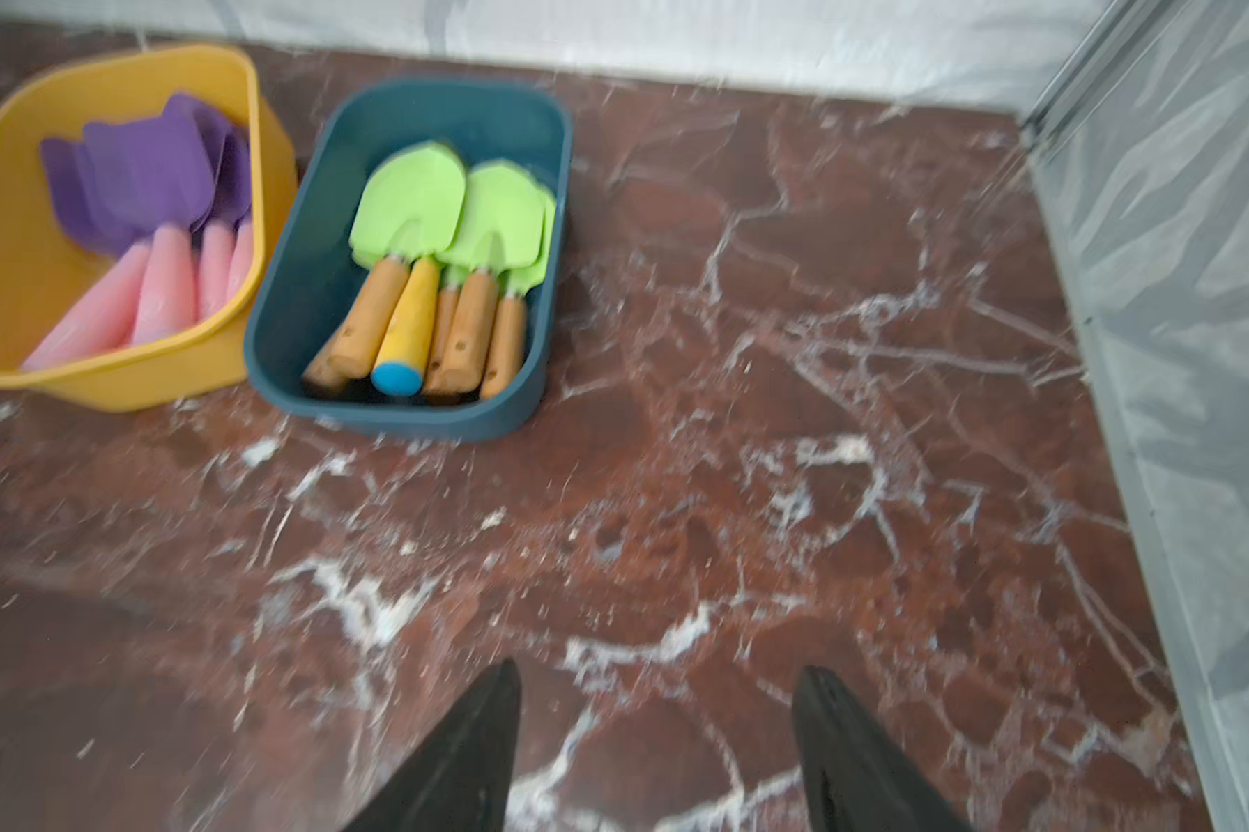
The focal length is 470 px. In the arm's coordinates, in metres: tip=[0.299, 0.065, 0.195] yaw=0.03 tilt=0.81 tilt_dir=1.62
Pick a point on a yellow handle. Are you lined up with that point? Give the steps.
Yellow handle: at (408, 322)
Spot straight below the gripper: (662, 628)
Gap right in the picture ≈ -0.153 m
Gap up in the picture ≈ 0.161 m
Picture right, in the arm's axes = (cos(yaw), sin(yaw)) = (cos(0.03), sin(0.03)) = (1.000, 0.030)
Picture up, in the arm's axes = (-sin(yaw), cos(yaw)) = (-0.030, 1.000)
Move = gap right * picture right + gap up * picture up = -0.153 * (1.000, 0.030) + 0.161 * (-0.030, 1.000) = (-0.158, 0.156) m
Goal = tip + move = (0.299, 0.065) + (-0.158, 0.156) = (0.141, 0.221) m
Length of the move = sqrt((-0.158)^2 + 0.156^2) = 0.222 m
Lined up (within 0.02 m)? 0.222 >= 0.02, so no
